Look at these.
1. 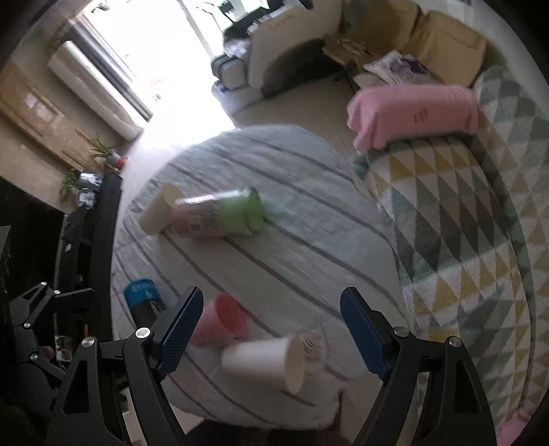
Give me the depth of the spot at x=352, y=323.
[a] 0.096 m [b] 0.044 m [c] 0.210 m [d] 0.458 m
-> a
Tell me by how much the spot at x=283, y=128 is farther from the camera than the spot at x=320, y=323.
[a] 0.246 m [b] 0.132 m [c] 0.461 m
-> b
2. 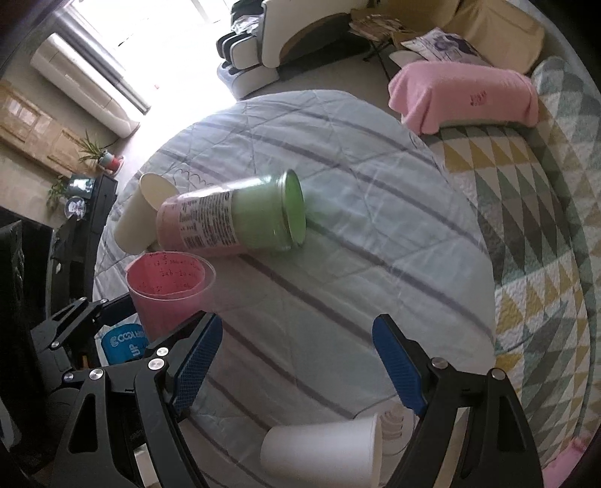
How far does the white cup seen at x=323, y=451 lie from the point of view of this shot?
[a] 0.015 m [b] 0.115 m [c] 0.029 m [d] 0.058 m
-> b
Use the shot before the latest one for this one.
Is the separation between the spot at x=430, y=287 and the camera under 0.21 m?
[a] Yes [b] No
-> b
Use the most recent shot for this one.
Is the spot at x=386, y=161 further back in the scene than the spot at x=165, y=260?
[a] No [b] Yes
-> b
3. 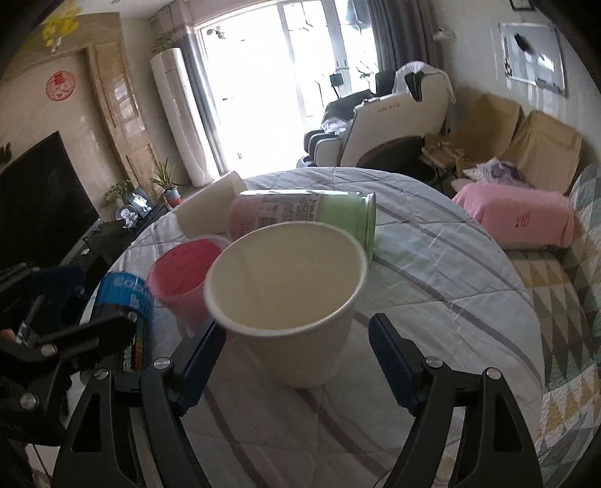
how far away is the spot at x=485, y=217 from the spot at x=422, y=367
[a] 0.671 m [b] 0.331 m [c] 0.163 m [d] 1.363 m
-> a
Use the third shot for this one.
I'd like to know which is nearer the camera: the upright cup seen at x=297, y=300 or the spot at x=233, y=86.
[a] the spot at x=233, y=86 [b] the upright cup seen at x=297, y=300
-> b
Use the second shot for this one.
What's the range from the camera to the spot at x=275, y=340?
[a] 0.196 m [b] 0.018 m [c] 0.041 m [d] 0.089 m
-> a
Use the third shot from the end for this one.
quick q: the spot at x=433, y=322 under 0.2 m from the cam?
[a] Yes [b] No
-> b
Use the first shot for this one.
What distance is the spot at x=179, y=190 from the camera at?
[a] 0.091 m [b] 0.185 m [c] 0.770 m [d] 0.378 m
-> d
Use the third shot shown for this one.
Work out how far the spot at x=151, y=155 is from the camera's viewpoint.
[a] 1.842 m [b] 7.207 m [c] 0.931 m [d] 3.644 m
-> a
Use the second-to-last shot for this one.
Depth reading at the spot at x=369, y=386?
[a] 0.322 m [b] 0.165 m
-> b
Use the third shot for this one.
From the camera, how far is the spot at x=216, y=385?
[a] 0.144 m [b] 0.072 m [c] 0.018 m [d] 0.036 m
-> a
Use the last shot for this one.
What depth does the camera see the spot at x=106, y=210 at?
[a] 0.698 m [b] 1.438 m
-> b
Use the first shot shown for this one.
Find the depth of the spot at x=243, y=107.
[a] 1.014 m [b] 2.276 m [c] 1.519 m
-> c
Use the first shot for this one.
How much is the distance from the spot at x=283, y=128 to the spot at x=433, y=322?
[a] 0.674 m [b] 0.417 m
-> a
